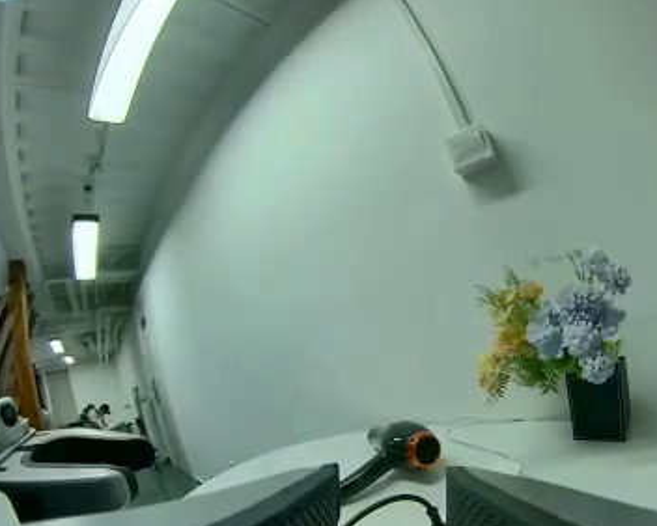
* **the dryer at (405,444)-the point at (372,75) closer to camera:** the dryer at (405,444)
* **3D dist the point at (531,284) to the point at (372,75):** 31.4 in
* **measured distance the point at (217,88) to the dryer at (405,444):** 90.2 in
